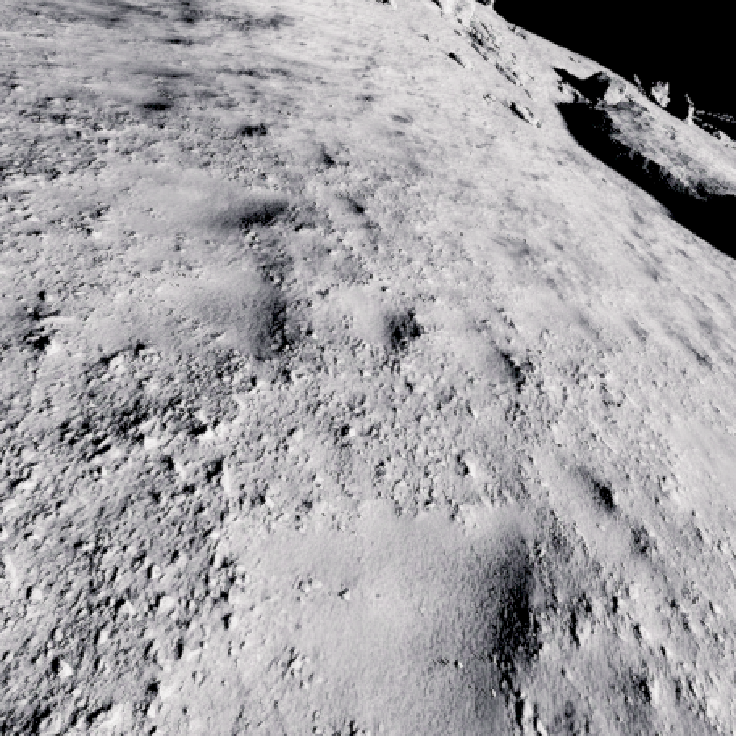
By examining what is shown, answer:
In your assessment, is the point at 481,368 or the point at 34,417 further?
the point at 481,368

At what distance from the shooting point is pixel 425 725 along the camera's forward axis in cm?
230

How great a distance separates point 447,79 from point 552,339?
17797 millimetres

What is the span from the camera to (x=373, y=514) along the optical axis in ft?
9.87

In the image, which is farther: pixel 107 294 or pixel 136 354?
pixel 107 294

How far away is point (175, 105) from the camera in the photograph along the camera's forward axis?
21.7 feet

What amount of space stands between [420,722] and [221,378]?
2.15 meters

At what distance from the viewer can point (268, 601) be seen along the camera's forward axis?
2469 mm

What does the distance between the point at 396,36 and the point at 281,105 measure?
49.1ft

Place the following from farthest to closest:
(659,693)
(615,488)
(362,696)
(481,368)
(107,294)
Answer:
(481,368) → (615,488) → (107,294) → (659,693) → (362,696)

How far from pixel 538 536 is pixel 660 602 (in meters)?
0.84

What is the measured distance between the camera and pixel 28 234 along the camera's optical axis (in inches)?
149

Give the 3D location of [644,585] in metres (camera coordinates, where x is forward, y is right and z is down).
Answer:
(3.26, 1.76, 1.36)

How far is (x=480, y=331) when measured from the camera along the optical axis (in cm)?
496

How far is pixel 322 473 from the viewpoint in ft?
10.2

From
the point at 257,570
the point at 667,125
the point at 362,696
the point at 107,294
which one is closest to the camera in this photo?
the point at 362,696

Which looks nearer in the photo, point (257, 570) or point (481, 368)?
point (257, 570)

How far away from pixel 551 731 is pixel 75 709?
200 cm

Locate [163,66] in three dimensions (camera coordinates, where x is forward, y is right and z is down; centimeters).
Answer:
(778, -309, -460)

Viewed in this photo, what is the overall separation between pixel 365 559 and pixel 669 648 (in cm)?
185

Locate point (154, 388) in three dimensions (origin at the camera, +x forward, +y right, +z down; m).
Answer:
(3.15, -1.26, 0.11)

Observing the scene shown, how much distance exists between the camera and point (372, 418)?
357 cm

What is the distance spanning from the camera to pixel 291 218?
5.35 metres
